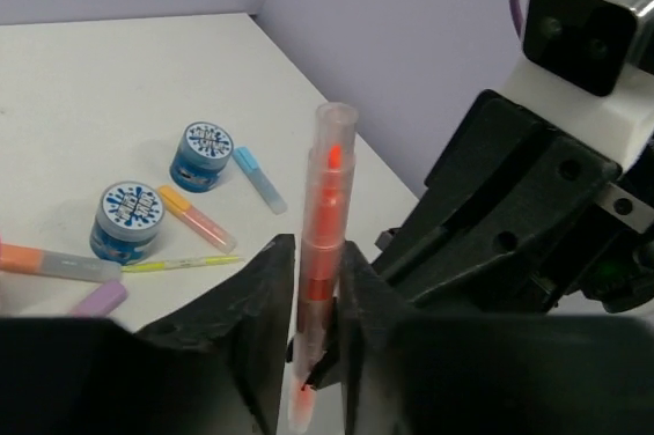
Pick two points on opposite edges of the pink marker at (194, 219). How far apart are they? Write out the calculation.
Real size ≈ 11.7 cm
Endpoints: (157, 189), (232, 249)
Size in pixels = √((232 − 157)² + (249 − 189)²) = 96 px
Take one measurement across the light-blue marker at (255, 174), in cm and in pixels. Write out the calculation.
Real size ≈ 11.4 cm
Endpoints: (237, 148), (281, 212)
Size in pixels = √((281 − 237)² + (212 − 148)²) = 78 px
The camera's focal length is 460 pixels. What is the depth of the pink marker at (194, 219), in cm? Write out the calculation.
Depth = focal length × real size ÷ size in pixels = 460 × 11.7 ÷ 96 = 56.1 cm
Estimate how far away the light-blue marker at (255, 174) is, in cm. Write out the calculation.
Depth = focal length × real size ÷ size in pixels = 460 × 11.4 ÷ 78 = 67.2 cm
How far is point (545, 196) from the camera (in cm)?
15.8
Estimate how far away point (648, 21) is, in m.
0.145
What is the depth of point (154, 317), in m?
0.475
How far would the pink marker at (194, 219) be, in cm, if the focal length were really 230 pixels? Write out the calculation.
Depth = focal length × real size ÷ size in pixels = 230 × 11.7 ÷ 96 = 28.0 cm
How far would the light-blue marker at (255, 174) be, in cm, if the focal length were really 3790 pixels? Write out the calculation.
Depth = focal length × real size ÷ size in pixels = 3790 × 11.4 ÷ 78 = 553.9 cm
